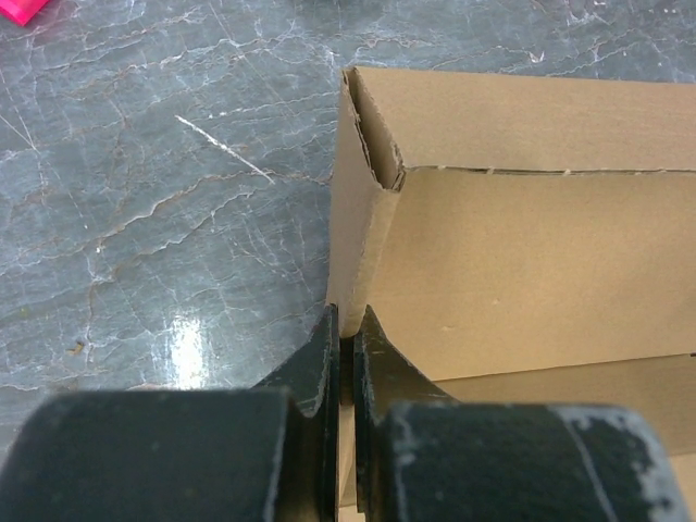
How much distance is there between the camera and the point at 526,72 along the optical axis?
291 mm

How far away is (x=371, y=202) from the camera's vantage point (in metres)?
0.087

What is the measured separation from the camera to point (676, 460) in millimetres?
236

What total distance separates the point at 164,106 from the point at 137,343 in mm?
135

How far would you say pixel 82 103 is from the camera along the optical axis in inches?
9.26

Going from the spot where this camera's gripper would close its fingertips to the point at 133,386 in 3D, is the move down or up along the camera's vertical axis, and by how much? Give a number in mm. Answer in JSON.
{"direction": "down", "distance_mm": 48}

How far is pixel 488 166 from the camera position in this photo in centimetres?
9.0

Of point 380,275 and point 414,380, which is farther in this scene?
point 380,275

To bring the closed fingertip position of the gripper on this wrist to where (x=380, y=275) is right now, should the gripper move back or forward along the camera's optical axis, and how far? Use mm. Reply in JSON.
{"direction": "forward", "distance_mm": 33}

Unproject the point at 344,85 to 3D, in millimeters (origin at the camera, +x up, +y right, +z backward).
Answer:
(50, -3, -121)

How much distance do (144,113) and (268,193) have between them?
0.272 ft

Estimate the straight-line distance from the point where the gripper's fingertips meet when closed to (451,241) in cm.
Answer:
6.0

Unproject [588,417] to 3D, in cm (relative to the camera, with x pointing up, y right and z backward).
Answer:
(-1.2, 1.8, -3.3)

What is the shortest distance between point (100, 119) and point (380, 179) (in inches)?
8.53

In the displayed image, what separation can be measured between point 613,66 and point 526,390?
240 millimetres

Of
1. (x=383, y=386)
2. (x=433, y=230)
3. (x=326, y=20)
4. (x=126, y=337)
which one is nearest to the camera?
(x=383, y=386)

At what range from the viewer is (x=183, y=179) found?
0.791 feet

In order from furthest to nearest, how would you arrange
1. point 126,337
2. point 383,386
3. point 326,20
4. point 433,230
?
point 326,20
point 126,337
point 433,230
point 383,386

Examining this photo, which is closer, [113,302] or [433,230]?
[433,230]

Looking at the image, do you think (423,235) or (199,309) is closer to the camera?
(423,235)

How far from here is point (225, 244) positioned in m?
0.242

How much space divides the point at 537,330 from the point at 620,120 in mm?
137

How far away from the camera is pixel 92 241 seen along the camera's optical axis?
229mm

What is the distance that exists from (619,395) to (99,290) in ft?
1.011

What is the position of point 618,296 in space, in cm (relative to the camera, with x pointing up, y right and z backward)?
(-1.8, 14.2, -22.7)

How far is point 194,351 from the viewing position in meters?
0.233

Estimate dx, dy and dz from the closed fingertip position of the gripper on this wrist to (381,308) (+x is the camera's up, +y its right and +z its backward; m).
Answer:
(-0.002, 0.014, -0.046)
